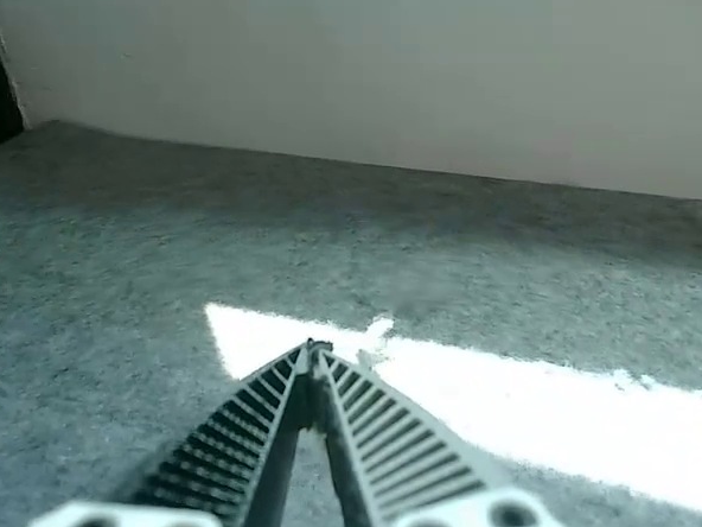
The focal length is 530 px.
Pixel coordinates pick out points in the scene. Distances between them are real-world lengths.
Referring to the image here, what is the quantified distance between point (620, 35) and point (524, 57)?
0.06 metres

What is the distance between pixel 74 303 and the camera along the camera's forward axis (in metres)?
0.31

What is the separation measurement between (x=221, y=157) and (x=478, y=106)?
224mm

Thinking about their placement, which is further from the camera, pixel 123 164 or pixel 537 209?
pixel 123 164

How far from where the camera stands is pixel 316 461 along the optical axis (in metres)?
0.23

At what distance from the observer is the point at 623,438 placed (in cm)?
23.9

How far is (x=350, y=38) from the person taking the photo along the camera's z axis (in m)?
0.41

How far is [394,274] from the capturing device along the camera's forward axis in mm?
336

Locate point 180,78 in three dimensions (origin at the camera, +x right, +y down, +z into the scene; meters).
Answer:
(-0.149, -0.161, 0.471)

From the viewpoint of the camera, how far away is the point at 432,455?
8.8 cm

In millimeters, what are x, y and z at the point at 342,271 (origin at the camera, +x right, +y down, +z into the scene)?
(-6, 5, 340)

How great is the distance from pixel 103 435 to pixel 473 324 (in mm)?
194

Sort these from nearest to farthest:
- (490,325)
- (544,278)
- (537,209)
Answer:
(490,325), (544,278), (537,209)

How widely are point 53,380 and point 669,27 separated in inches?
16.74

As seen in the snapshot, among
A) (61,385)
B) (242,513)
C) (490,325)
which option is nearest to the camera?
(242,513)

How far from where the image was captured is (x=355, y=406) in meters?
0.11

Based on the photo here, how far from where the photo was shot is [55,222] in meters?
0.39

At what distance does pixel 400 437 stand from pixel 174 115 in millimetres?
464

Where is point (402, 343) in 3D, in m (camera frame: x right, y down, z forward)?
(0.028, 0.043, 0.287)

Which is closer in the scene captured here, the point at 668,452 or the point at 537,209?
the point at 668,452

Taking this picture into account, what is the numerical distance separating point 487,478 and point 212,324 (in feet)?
0.79

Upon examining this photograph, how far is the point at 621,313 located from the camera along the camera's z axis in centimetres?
30.6

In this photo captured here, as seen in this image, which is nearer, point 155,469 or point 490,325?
point 155,469
